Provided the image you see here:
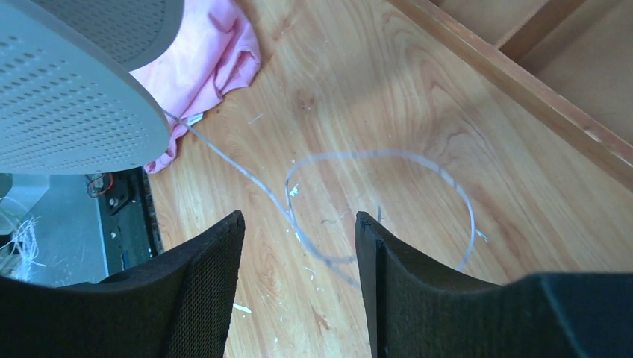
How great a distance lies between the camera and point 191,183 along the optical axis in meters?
0.395

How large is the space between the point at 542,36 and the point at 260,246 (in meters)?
0.278

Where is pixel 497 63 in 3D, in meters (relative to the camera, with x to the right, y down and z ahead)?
(0.099, -0.061, 0.171)

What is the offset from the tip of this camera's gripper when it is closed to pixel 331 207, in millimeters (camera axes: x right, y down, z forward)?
(21, 7, 129)

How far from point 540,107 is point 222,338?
0.189 meters

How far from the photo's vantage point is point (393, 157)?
24.9 cm

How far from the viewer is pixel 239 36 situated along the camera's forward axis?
0.344m

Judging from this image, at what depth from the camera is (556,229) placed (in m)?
0.188

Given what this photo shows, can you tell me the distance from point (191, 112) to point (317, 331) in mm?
283

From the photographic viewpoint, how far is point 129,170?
18.93 inches

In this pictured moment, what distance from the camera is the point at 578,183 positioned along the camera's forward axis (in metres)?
0.184

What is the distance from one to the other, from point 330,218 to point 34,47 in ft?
0.754

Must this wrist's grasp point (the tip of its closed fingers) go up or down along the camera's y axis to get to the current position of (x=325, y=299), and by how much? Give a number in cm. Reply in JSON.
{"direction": "down", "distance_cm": 8.5}

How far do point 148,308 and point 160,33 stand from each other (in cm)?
14.8

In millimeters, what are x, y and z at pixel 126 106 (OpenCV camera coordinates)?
(-57, -22, 98)

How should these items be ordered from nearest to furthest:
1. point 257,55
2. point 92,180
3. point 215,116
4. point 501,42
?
point 501,42 → point 257,55 → point 215,116 → point 92,180

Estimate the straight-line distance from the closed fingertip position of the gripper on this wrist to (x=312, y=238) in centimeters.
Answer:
14.2

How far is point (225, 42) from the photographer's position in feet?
1.123

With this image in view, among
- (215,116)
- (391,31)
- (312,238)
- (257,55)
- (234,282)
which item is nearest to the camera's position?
(234,282)

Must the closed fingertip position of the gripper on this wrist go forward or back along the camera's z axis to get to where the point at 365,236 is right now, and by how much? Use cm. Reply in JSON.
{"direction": "back", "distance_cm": 2.5}

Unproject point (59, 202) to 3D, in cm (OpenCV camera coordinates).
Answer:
(-50.8, 5.1, 63.4)

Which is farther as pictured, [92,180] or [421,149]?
[92,180]

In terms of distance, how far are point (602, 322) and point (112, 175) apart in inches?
22.72

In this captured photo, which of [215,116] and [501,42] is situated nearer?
[501,42]

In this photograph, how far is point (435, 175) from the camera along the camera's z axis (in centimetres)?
23.0

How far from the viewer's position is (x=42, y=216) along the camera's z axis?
0.680 meters

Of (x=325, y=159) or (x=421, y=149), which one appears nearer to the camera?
(x=421, y=149)
